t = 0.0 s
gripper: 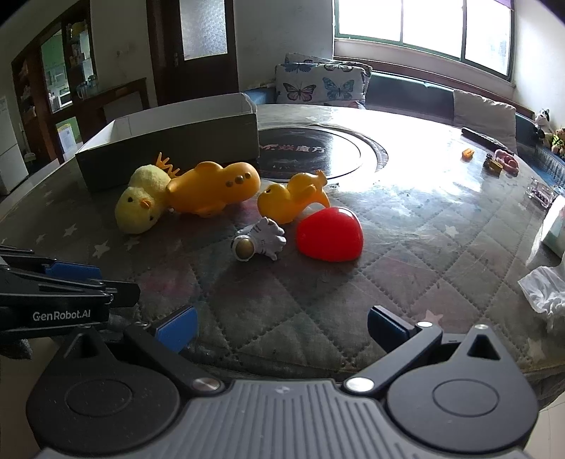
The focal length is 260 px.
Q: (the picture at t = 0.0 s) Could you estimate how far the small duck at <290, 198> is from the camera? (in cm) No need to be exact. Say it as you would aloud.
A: Twenty-four centimetres
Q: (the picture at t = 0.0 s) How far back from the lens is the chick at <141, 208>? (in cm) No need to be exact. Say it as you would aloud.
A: Twenty-three centimetres
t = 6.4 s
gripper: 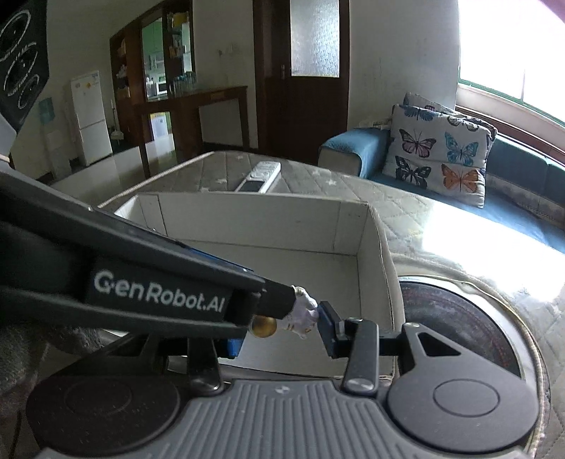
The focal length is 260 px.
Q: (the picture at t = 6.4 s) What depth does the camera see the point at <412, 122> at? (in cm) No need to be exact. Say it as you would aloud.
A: One hundred twenty-six centimetres
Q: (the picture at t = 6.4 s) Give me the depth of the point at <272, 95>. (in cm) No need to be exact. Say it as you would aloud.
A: Two hundred fifteen centimetres
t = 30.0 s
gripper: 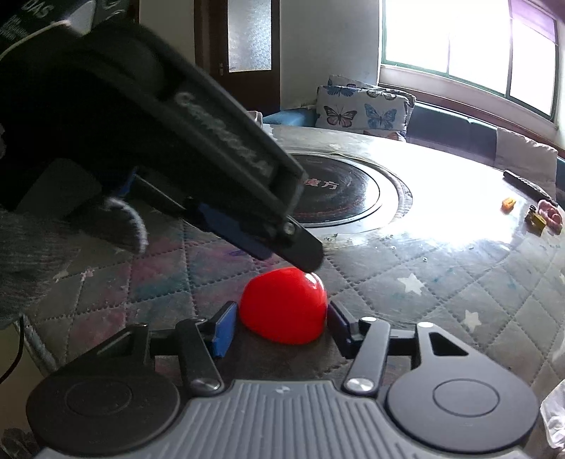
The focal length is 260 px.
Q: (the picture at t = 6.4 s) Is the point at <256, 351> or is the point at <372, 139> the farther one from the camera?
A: The point at <372, 139>
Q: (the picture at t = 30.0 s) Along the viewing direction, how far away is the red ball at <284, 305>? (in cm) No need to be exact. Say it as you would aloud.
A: Thirteen centimetres
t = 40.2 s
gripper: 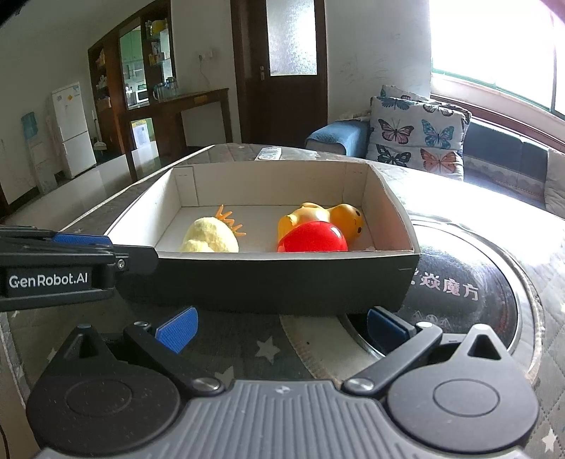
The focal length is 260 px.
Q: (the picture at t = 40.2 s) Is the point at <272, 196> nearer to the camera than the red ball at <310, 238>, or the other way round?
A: The red ball at <310, 238>
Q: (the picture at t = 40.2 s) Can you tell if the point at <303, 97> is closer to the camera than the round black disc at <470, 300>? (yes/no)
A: No
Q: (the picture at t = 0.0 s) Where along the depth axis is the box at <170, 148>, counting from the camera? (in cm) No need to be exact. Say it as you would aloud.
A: Thirty-two centimetres
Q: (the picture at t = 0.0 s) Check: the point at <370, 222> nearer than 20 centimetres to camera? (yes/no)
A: No
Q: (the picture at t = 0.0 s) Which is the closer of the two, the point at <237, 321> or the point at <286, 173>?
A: The point at <237, 321>
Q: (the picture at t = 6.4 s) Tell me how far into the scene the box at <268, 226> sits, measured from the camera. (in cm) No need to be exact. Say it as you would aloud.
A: Twenty-nine centimetres
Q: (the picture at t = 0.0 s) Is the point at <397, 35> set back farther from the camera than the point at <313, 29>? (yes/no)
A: Yes
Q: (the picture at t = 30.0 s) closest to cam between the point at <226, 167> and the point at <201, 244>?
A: The point at <226, 167>
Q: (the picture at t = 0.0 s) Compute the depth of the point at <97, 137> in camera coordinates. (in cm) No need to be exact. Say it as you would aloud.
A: Thirty-seven centimetres
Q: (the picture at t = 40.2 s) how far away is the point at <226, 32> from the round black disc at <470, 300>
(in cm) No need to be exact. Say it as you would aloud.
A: Two hundred sixty-eight centimetres
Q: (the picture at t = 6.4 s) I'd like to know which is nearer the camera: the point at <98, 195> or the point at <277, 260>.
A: The point at <277, 260>
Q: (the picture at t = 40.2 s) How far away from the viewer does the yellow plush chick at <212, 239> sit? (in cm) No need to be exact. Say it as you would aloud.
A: Twenty-two centimetres
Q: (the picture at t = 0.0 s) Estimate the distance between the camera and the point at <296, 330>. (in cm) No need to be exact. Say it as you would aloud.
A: Eighteen centimetres
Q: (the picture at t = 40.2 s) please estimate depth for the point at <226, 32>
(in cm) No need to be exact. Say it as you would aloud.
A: One hundred seventy-nine centimetres
